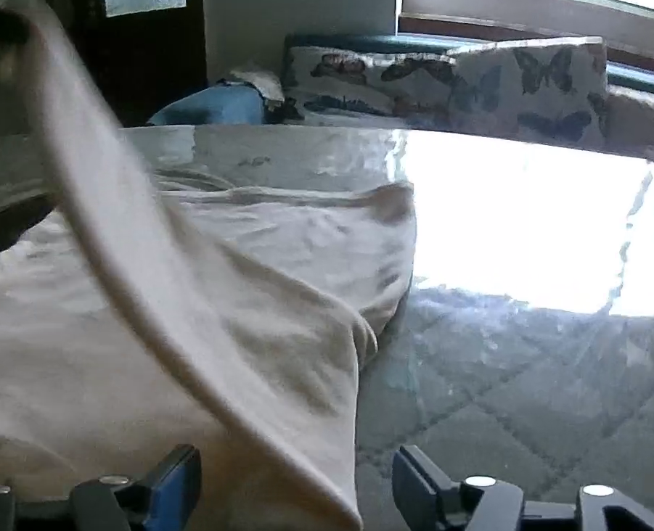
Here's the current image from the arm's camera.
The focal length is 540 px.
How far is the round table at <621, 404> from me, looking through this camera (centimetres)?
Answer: Close to 20.6cm.
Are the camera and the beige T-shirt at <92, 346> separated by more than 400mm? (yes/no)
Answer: no
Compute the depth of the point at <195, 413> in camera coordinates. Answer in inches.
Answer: About 7.5in from the camera.
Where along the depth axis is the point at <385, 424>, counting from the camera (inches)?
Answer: 7.9in or so.
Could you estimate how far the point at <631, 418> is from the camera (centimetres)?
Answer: Roughly 19.8cm.
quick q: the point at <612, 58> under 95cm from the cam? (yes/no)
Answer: no
